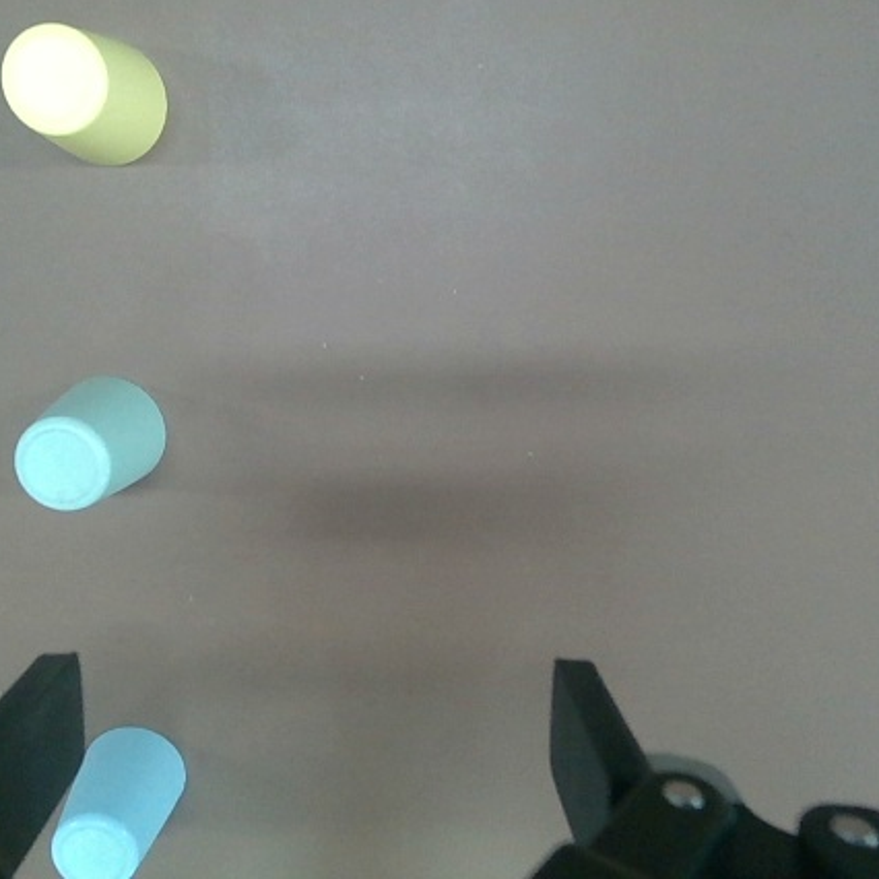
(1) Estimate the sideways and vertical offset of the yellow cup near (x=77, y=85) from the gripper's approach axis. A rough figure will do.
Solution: 14cm left, then 19cm up.
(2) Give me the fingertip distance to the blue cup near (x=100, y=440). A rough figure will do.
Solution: 33cm.
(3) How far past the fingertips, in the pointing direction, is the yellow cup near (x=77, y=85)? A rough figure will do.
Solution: 28cm.
